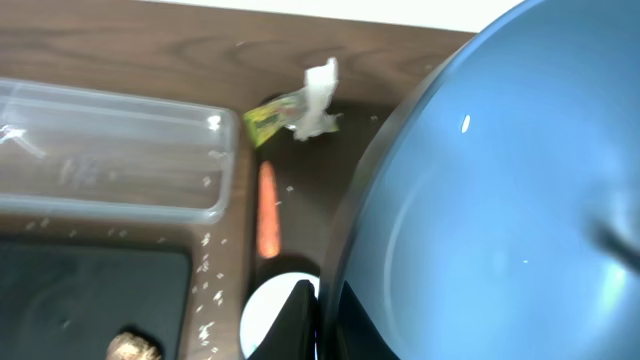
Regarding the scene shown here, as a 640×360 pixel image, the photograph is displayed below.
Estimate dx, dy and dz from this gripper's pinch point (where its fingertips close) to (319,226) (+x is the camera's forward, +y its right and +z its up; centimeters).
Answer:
(37.0, -0.3, -3.2)

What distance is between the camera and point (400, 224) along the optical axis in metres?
0.124

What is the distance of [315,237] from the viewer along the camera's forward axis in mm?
458

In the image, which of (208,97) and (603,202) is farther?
(208,97)

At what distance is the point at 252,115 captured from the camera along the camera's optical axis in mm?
448

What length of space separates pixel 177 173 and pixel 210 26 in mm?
266

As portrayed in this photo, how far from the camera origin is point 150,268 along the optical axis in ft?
1.311

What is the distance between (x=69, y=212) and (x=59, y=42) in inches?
10.48

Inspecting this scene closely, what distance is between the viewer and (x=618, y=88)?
0.131m

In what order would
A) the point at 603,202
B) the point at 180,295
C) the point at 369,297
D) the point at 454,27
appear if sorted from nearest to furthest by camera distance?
the point at 369,297
the point at 603,202
the point at 180,295
the point at 454,27

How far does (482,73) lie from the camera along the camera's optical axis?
115 mm

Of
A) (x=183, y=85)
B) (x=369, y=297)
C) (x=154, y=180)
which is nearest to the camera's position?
(x=369, y=297)

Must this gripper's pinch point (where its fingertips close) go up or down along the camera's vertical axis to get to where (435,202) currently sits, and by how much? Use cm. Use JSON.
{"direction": "up", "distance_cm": 2.5}

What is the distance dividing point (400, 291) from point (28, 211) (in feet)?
1.535

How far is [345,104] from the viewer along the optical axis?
1.785 ft

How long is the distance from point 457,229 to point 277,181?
0.359 metres

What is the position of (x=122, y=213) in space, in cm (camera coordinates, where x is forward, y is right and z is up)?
(41.4, -25.7, -4.3)

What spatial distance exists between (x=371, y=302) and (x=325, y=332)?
0.183 ft

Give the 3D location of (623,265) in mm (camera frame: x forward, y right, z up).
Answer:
(163, 153, -43)

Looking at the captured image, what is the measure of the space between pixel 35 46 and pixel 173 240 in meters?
0.355

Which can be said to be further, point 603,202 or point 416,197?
point 603,202

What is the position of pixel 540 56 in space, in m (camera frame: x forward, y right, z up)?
(0.118, 0.080, 0.045)

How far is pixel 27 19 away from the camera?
0.476 metres

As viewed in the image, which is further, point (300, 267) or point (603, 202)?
point (300, 267)

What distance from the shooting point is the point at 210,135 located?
43.7cm

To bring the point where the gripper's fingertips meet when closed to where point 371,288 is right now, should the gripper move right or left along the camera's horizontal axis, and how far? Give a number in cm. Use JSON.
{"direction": "right", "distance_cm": 1.9}

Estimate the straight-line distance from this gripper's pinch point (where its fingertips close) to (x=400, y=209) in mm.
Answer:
47
